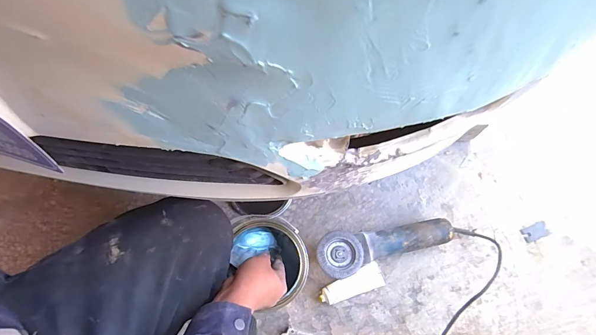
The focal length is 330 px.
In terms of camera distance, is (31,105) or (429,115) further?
(429,115)

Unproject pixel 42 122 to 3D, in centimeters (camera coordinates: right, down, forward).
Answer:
(-22.0, -3.8, 27.4)

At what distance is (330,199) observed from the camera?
2.493 ft

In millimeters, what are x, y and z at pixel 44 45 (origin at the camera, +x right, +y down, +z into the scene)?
(-149, -72, 188)

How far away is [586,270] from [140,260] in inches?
34.66

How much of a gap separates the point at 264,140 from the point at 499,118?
2.373 ft

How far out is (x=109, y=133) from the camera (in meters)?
0.287

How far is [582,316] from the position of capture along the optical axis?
71.1cm

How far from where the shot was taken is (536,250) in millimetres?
745

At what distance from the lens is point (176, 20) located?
0.546ft

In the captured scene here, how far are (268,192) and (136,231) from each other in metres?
0.194

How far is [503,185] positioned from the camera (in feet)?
2.579

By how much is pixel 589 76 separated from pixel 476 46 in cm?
80.3

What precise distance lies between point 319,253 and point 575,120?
0.693 metres

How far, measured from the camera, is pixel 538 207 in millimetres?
769

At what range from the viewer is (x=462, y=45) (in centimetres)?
23.2

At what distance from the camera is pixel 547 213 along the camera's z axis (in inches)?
30.18

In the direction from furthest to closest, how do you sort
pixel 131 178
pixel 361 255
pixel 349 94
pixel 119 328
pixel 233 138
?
1. pixel 361 255
2. pixel 131 178
3. pixel 119 328
4. pixel 233 138
5. pixel 349 94

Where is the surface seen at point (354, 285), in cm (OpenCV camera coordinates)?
(11.9, 25.3, 70.6)

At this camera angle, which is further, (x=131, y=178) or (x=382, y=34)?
(x=131, y=178)

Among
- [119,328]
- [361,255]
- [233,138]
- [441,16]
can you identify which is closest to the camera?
[441,16]

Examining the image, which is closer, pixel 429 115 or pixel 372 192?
pixel 429 115

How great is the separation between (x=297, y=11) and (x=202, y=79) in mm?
81
